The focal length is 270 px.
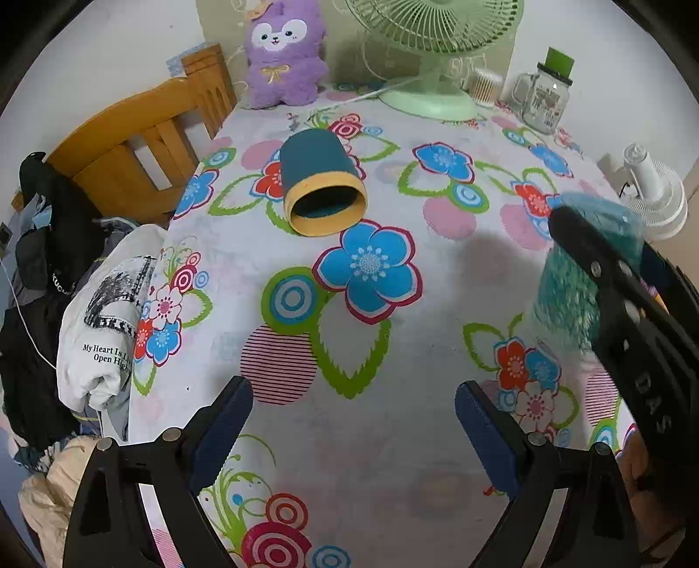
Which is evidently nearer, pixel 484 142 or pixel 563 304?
pixel 563 304

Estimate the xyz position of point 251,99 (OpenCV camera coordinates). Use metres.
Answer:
(-0.175, -0.356, 0.340)

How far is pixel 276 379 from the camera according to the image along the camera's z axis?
180 millimetres

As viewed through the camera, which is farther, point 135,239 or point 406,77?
point 135,239

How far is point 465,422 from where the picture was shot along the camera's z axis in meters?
0.100

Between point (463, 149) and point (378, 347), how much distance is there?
285mm

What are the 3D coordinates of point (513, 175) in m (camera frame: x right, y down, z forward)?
(0.207, -0.167, 0.271)

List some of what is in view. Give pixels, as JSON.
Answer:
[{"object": "wooden chair", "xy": [140, 149]}]

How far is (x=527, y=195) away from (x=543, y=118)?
258mm

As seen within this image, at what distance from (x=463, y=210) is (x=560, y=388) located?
0.625ft

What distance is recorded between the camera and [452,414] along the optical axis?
16.6cm

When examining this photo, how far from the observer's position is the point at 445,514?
0.135 m

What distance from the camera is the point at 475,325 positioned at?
193 millimetres

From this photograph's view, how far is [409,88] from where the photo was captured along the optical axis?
0.333 metres

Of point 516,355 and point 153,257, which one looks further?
point 153,257

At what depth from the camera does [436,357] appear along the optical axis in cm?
18.4

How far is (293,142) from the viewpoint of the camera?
217 mm

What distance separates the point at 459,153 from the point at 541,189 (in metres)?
0.120
